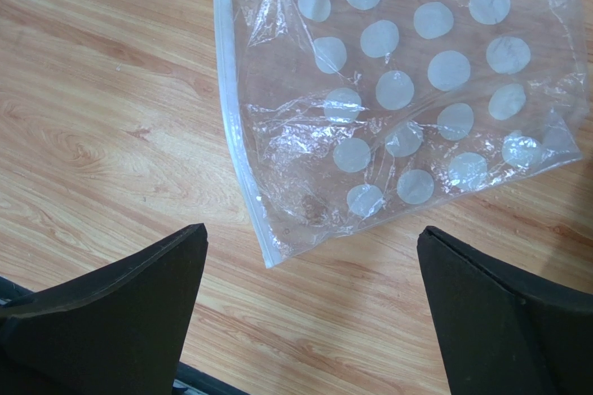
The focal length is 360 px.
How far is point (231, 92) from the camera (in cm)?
29.2
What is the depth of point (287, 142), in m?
0.308
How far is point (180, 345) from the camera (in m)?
0.117
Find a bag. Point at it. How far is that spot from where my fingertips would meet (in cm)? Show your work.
Where the fingertips would meet: pixel (309, 232), depth ≈ 14.9 cm
Bag: pixel (404, 94), depth ≈ 28.6 cm
Forward = object depth − fingertip depth = 28.6 − 14.9 = 13.7 cm
Right of the fingertips ≈ 7.4 cm
Down from the fingertips ≈ -9.3 cm
Straight-line distance = √(forward² + right² + down²) = √(13.7² + 7.4² + (-9.3)²) = 18.1 cm
